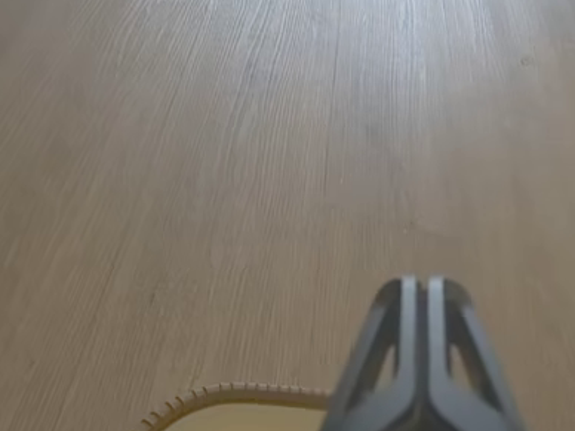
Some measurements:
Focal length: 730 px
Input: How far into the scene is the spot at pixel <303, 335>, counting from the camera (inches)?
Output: 26.4 in
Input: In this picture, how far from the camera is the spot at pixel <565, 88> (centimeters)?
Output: 110.4 cm
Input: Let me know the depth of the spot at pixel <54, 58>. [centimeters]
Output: 87.7 cm
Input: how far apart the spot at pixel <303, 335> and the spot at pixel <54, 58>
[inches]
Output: 17.5 in
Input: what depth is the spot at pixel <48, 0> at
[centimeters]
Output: 95.3 cm
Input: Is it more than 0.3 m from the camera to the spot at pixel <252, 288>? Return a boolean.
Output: true
